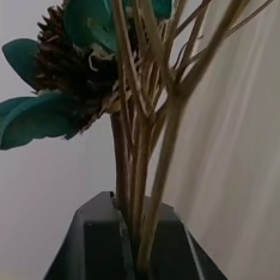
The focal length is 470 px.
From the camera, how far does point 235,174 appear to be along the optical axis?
47.08 inches

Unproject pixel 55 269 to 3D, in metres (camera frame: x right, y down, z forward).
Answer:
(-0.013, 0.020, 0.069)

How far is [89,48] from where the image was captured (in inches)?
3.65

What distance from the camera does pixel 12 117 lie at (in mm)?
92

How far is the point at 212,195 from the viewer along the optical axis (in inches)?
47.55

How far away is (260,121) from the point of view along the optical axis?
1.19 meters

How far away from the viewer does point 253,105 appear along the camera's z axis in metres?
1.20

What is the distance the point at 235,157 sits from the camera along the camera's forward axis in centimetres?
120.2

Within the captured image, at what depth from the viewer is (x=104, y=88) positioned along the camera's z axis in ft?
0.31

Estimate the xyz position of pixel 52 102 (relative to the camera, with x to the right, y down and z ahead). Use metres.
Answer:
(-0.018, -0.008, 0.095)

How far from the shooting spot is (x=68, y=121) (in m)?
0.10

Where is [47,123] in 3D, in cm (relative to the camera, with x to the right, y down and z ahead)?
(-1.9, -0.3, 9.5)

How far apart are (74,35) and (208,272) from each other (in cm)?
5.2
